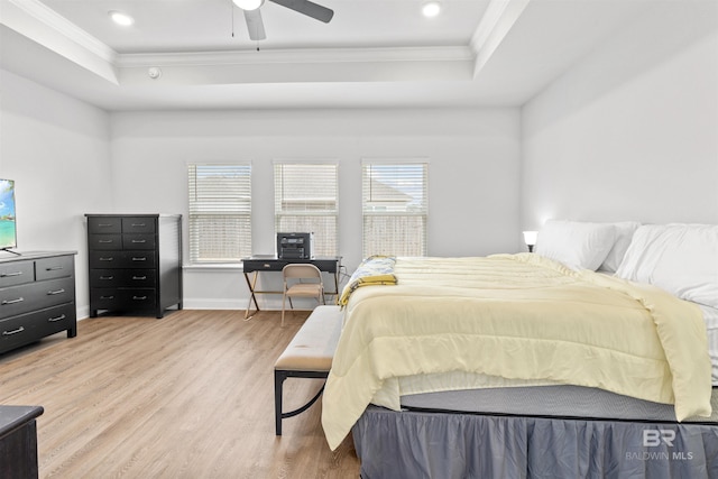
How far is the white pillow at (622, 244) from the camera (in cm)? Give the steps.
Endpoints: (628, 221), (601, 272)
Real size ≈ 39.4 cm
Size in the image = √((628 − 601)² + (272 − 221)²) = 58 px
Focal length ≈ 390 px
Distance from the camera = focal length × real size / size in the image = 390 × 39.4 / 58 = 264.9 cm
